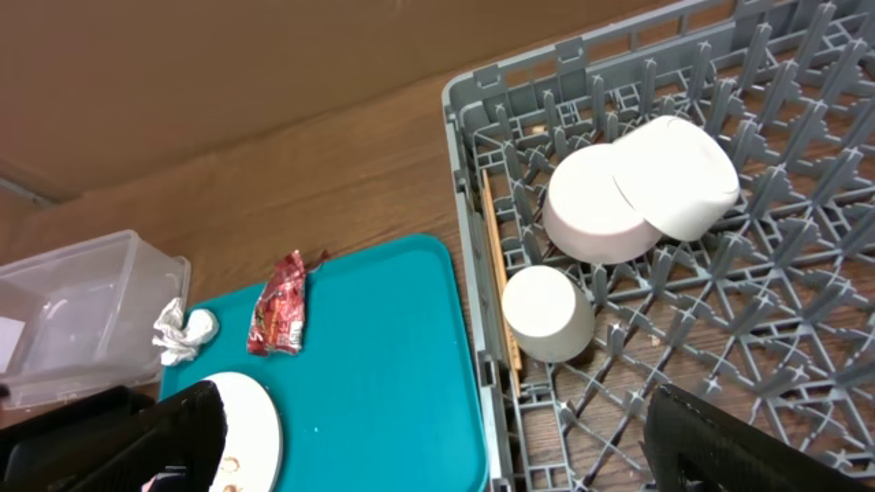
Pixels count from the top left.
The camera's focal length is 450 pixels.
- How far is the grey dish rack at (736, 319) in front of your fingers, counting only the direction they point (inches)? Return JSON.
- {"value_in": 9.6}
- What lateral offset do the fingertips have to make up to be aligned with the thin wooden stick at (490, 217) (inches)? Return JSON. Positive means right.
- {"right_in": 2.4}
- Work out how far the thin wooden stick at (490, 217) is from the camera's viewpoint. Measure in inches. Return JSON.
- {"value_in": 20.0}
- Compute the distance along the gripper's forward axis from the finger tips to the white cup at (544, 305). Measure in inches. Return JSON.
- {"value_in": 8.6}
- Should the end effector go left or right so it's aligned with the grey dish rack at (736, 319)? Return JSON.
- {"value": "right"}
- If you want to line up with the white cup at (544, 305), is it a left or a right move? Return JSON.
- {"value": "right"}
